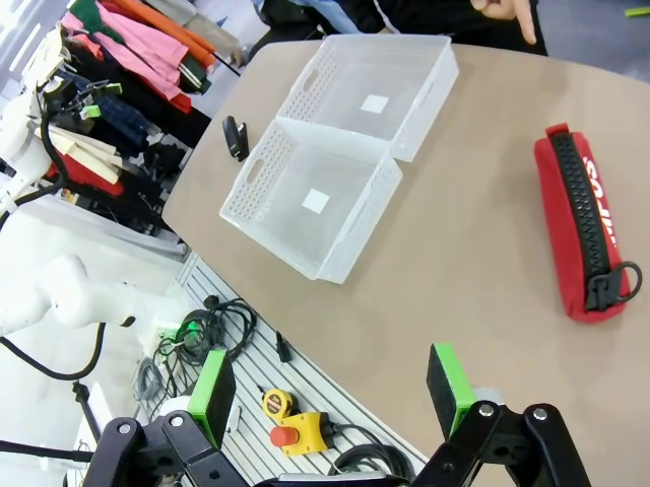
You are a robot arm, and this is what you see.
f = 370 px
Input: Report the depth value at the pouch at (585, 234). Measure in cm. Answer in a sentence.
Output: The distance between the lens and the pouch at (585, 234) is 28.8 cm.
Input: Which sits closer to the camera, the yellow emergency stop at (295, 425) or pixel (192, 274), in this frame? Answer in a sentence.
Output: Of the yellow emergency stop at (295, 425) and pixel (192, 274), the one in front from the camera's view is the yellow emergency stop at (295, 425).
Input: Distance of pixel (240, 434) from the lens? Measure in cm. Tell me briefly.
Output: The distance between the lens and pixel (240, 434) is 74.4 cm.
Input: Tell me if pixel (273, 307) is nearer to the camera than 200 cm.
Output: yep
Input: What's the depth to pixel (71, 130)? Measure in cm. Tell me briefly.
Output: The distance between the lens and pixel (71, 130) is 147.5 cm.
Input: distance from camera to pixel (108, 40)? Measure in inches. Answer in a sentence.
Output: From where the picture was taken, pixel (108, 40) is about 52.0 in away.
